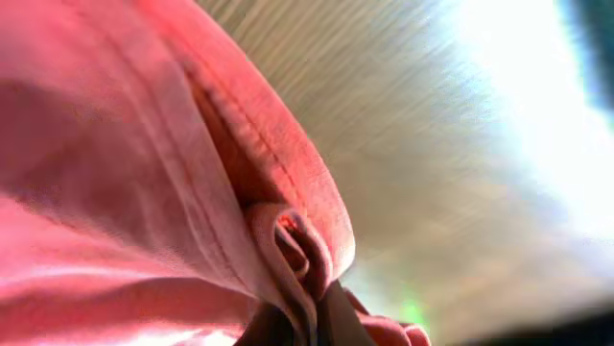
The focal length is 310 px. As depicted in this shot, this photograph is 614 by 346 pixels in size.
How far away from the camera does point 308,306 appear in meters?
0.073

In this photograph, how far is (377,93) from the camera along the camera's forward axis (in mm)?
92

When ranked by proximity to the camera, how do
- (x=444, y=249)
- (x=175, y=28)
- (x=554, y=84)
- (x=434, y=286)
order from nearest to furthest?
1. (x=175, y=28)
2. (x=554, y=84)
3. (x=444, y=249)
4. (x=434, y=286)

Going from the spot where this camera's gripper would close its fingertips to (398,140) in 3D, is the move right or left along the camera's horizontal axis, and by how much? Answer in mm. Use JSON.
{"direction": "right", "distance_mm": 31}

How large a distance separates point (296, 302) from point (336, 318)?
0.039 feet

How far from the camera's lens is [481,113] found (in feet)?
0.317

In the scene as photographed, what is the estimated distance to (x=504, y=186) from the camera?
0.116m

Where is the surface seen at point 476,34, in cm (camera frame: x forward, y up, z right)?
(8.1, 3.6, 4.5)

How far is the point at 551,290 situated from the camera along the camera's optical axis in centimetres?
16.5

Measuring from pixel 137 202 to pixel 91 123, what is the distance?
24mm

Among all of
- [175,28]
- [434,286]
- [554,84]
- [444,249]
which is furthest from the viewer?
[434,286]

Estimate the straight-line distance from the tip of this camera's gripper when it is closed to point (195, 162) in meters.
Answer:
0.049

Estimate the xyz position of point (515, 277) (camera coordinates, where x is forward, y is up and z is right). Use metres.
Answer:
(0.156, -0.053, 0.107)

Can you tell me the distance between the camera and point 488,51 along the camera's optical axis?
3.31 inches

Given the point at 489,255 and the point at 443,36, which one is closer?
the point at 443,36

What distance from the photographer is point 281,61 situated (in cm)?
8.6

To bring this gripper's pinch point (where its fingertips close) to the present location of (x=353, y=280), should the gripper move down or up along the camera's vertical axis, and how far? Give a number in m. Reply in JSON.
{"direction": "down", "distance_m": 0.020}

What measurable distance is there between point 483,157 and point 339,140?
0.051 metres

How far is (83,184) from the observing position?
8.5cm

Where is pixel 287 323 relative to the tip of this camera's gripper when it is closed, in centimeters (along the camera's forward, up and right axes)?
(-3.3, 0.5, -0.3)

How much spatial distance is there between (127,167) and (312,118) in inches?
2.14

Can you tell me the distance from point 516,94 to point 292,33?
0.069 meters

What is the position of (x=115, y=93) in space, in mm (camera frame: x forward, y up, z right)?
(73, 19, -45)

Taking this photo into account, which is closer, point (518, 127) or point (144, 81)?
point (144, 81)

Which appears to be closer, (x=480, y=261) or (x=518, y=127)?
(x=518, y=127)

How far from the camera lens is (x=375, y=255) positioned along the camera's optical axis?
0.470ft

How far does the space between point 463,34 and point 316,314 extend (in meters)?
0.079
